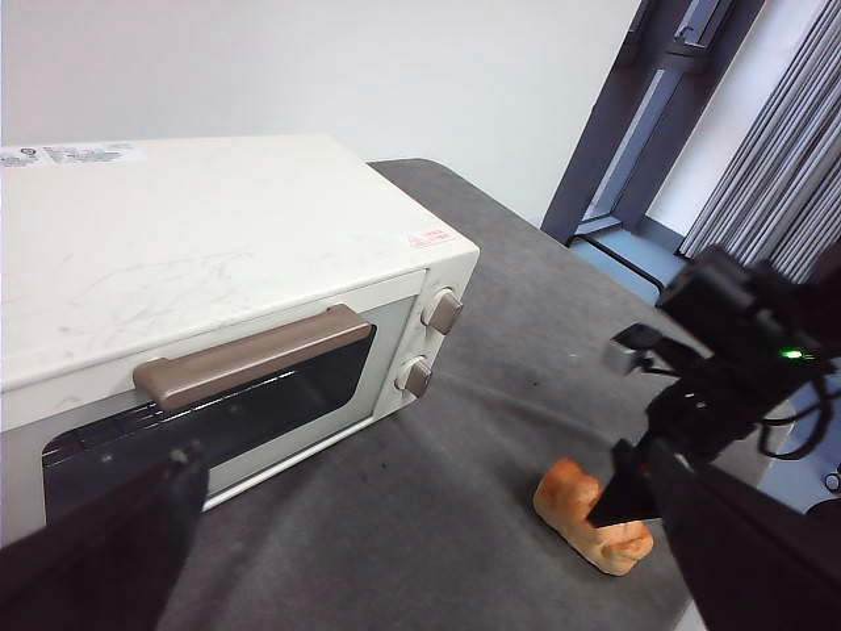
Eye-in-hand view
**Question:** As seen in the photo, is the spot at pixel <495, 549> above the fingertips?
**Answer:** no

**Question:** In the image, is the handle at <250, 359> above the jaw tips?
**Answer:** yes

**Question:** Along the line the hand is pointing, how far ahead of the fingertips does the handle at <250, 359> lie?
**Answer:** 182 mm

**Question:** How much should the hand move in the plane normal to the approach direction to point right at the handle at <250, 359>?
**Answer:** left: 96 mm, then down: 61 mm

